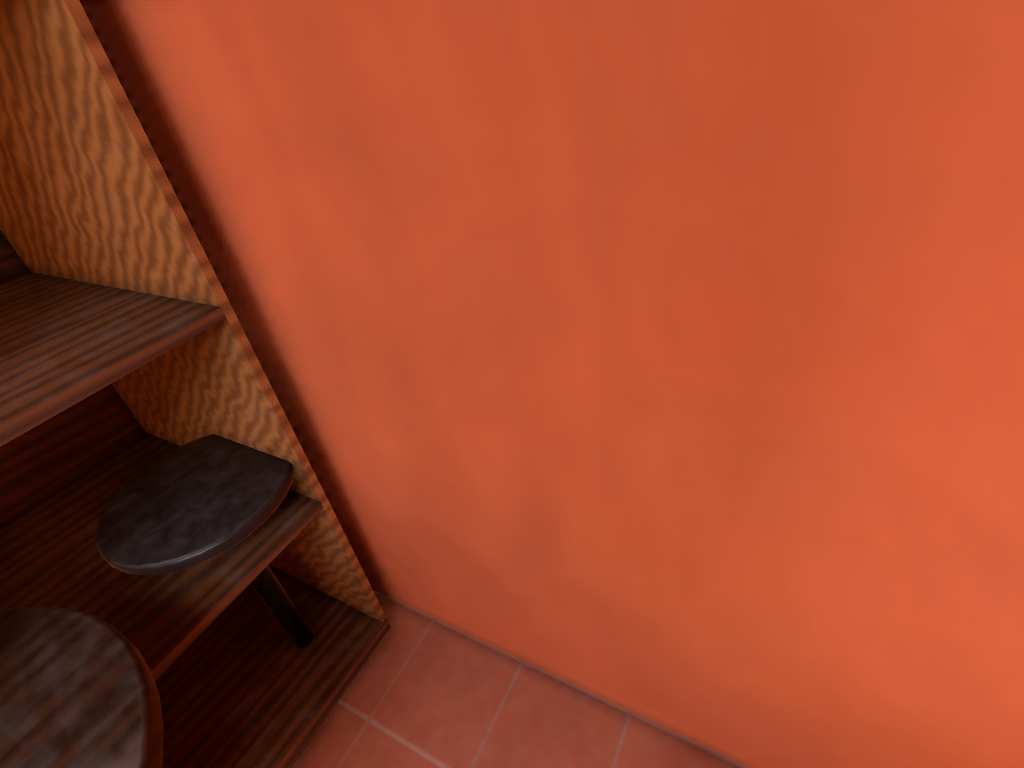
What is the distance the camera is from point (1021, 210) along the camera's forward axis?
455 mm

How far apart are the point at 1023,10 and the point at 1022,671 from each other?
0.838 m

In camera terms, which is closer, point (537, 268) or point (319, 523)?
point (537, 268)

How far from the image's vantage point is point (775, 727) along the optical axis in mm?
1114

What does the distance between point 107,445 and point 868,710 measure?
204.0 cm

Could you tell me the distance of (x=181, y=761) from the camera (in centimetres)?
140.3

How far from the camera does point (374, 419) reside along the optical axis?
1.165 m

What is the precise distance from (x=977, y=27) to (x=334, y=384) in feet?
3.636

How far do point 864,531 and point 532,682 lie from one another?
3.655ft

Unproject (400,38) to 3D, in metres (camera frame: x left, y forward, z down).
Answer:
(0.136, 0.630, -0.420)

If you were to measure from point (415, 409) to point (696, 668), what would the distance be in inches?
32.59

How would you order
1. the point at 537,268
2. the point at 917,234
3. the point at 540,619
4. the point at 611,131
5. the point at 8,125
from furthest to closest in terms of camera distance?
the point at 540,619 → the point at 8,125 → the point at 537,268 → the point at 611,131 → the point at 917,234

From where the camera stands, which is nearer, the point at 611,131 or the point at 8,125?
the point at 611,131

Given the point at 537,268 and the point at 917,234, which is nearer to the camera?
the point at 917,234

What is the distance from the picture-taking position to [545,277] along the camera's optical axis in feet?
2.395

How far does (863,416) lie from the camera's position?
628mm

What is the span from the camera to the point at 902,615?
2.544 feet

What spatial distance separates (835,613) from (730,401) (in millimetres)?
436

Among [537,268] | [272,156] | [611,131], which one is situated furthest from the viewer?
[272,156]

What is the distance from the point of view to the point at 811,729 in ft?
3.461

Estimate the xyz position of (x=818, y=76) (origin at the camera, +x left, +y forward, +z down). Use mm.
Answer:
(-277, 467, -277)

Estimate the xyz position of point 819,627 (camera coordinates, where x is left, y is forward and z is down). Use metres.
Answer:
(-0.519, 0.874, 0.411)

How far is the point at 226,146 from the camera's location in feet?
2.898
